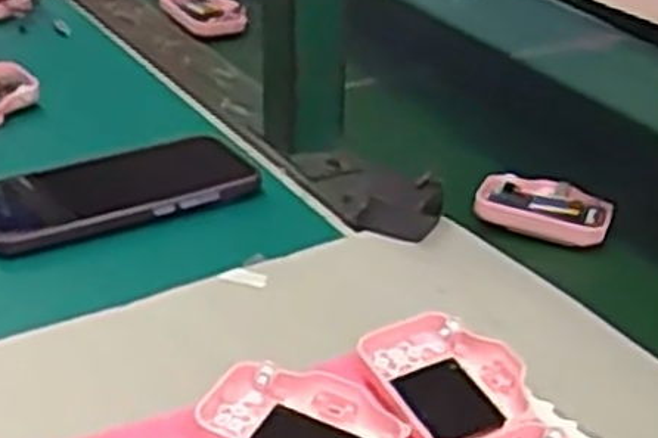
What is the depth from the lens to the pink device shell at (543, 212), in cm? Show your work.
Edges: (476, 192), (610, 226)
True size parallel to the image plane ≈ 8.8 cm
Size in pixels = √((610 − 476)² + (226 − 192)²) = 138 px
Focal length ≈ 1080 px
Depth = focal length × true size ÷ size in pixels = 1080 × 8.8 ÷ 138 = 68.9 cm
